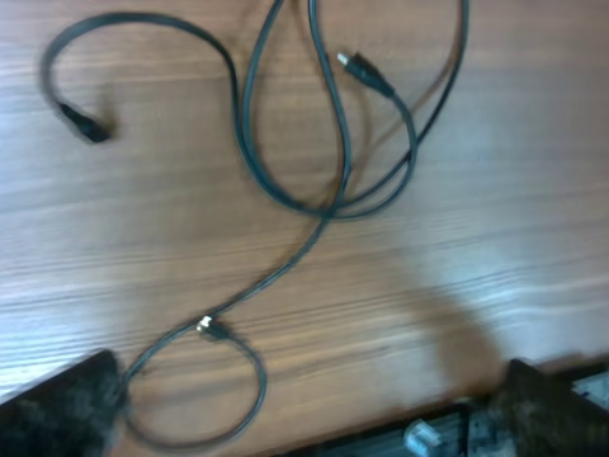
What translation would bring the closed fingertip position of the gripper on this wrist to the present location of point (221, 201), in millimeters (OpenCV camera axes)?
(-69, -56, 242)

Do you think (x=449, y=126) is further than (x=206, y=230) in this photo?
Yes

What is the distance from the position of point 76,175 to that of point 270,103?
15.5 cm

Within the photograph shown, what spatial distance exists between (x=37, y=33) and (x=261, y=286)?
0.246m

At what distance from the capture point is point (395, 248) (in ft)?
1.275

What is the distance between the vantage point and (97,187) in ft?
1.024

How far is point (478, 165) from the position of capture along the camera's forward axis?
1.273 ft

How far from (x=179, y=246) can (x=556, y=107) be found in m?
0.377

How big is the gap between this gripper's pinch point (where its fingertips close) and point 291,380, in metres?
0.324

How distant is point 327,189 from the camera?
35.7cm

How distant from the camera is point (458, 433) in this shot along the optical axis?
44.7 centimetres

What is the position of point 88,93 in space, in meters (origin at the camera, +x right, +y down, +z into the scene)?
(-0.153, -0.096, 0.295)

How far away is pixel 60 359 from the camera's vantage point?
0.339 meters

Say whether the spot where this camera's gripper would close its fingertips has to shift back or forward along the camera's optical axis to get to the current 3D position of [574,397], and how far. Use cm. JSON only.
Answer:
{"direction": "back", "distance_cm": 2.4}

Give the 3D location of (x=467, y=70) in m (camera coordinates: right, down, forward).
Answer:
(0.145, -0.140, 0.360)

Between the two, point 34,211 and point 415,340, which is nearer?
point 34,211

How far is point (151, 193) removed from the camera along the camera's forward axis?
323 mm

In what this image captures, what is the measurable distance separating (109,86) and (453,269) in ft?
1.126

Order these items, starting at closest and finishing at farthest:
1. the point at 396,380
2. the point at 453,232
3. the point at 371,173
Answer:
the point at 371,173, the point at 453,232, the point at 396,380

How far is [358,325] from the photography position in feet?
1.316

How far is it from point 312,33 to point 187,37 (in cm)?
9.4

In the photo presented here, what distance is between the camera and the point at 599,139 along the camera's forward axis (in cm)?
41.5

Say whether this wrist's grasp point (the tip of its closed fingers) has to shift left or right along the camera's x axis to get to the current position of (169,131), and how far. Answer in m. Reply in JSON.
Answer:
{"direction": "left", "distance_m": 0.104}

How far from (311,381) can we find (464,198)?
0.233 m

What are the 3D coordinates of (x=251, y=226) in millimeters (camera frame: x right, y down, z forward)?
(-44, -2, 349)

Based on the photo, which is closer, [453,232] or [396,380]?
[453,232]

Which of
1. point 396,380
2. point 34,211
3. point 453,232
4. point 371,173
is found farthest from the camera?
point 396,380
